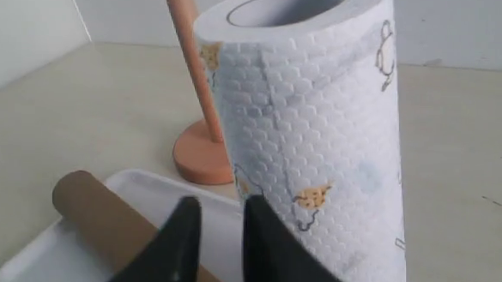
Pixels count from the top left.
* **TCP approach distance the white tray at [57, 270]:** 23.4 cm
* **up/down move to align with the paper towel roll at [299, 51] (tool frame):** 4.0 cm up
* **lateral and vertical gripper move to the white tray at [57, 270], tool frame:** 16.0 cm to the left, 21.5 cm down
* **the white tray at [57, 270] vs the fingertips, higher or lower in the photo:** lower
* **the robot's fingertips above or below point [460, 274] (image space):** above
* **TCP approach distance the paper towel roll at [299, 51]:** 4.6 cm
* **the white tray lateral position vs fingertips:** 16.0 cm to the left
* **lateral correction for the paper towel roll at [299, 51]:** 2.7 cm to the right
